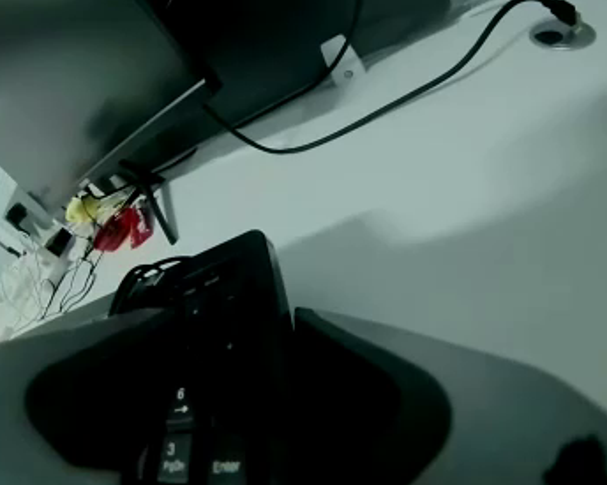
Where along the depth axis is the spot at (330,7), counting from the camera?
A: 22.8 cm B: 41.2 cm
A
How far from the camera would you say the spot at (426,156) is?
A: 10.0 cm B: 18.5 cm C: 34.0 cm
B
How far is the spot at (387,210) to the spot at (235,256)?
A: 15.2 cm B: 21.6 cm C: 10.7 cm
C
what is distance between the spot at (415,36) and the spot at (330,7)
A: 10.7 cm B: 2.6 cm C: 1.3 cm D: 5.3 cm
A
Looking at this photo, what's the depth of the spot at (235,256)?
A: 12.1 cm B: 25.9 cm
A
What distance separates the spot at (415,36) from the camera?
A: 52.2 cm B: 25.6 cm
B
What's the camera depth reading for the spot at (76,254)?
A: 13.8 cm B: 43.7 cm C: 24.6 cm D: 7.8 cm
B
